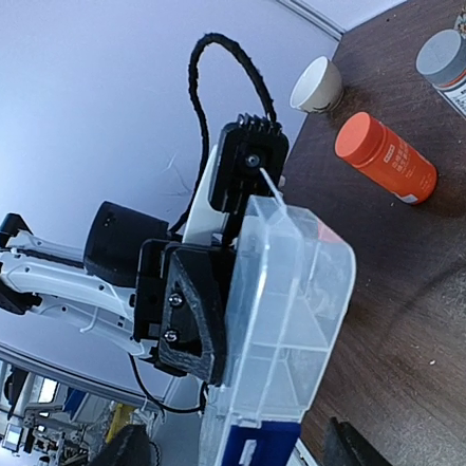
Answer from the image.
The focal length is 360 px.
Which piece, left or right, would the lid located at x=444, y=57 land in if the picture were sliced top to bottom at a point between the orange bottle located at x=367, y=145 and the lid? Format: JSON
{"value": "right"}
One person says the lid is left of the orange bottle located at x=367, y=145 in the camera view; another says right. Which word did the mistaken person use: right or left? Format: JSON
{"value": "left"}
